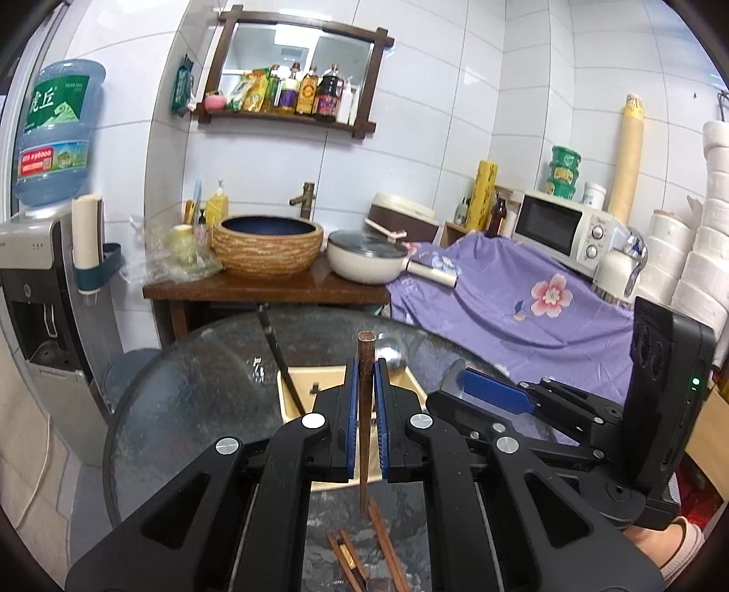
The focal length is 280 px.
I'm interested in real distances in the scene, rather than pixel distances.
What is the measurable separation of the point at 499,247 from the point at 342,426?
117.1cm

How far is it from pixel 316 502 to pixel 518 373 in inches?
28.42

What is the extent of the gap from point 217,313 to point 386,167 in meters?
0.95

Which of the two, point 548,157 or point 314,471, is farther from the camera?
point 548,157

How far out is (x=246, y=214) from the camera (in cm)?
99.2

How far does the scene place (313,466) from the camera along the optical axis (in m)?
0.07

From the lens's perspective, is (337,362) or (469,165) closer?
(337,362)

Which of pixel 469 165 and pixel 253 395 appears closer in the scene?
pixel 253 395

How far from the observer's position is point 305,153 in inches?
41.24

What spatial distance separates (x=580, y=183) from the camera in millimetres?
998

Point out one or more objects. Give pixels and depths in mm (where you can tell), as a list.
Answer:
- wooden counter (264, 287): 784 mm
- water dispenser (40, 273)
- brown wooden chopstick (365, 410): 119 mm
- purple flowered cloth (523, 309): 875 mm

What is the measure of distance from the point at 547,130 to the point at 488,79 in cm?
47.9

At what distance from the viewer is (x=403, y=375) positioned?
1.003 ft

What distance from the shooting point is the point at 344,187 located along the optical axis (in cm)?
116.9

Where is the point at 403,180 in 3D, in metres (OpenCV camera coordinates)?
(0.187, -0.537, 1.242)

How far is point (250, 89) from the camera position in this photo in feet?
2.57

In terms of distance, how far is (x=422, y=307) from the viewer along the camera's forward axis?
92.0 centimetres

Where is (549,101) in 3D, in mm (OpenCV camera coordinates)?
(889, -923, 876)
